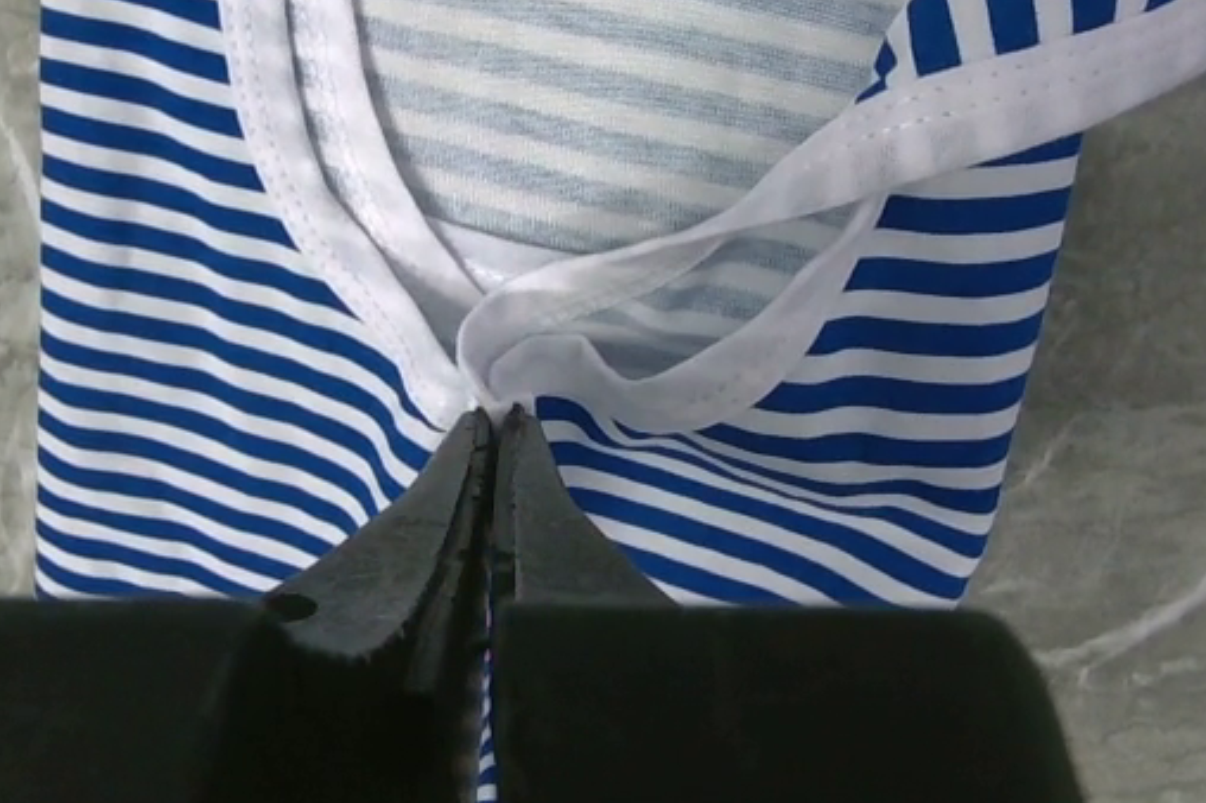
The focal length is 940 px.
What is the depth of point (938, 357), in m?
0.15
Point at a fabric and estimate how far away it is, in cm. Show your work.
Position in the image: (278, 312)
Opposite edges: (43, 180), (1071, 180)
Size in the image = 1071 − 43 = 1028 px
Actual size ≈ 19.0 cm
Depth = focal length × actual size / size in the image = 940 × 19.0 / 1028 = 17.4 cm
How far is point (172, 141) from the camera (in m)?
0.18
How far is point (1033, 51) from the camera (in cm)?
13.5
